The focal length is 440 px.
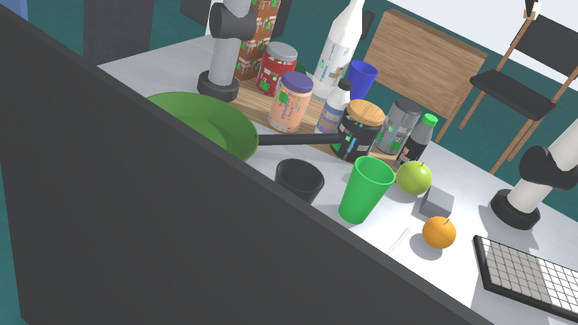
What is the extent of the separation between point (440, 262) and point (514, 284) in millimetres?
132

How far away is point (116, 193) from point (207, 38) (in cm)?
64.6

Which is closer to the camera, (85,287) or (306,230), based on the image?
(306,230)

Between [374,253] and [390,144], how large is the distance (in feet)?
1.748

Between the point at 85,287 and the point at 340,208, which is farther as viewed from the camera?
the point at 85,287

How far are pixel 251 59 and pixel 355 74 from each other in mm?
259

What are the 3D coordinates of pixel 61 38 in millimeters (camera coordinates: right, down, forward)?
(-1263, -689, 2424)

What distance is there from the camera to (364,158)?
2.549ft

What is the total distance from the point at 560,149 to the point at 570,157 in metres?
0.022

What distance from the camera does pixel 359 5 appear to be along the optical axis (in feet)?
3.357

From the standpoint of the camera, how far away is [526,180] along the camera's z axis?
896 millimetres

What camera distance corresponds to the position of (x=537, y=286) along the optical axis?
792 mm

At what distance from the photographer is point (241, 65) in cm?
106.7

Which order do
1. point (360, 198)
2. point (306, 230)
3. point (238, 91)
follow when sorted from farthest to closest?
1. point (238, 91)
2. point (360, 198)
3. point (306, 230)

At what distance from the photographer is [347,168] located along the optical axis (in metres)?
0.932

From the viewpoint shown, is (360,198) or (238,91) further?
(238,91)

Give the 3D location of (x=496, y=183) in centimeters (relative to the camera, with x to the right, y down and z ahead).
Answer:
(51.1, 5.2, 106.9)

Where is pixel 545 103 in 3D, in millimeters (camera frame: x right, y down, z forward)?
(1506, -344, 2547)

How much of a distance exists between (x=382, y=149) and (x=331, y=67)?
0.816ft

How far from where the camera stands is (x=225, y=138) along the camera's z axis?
0.880 metres

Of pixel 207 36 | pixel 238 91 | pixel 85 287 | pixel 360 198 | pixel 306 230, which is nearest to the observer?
pixel 306 230

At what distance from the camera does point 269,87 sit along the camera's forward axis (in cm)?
105.4

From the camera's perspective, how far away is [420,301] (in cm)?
49.2
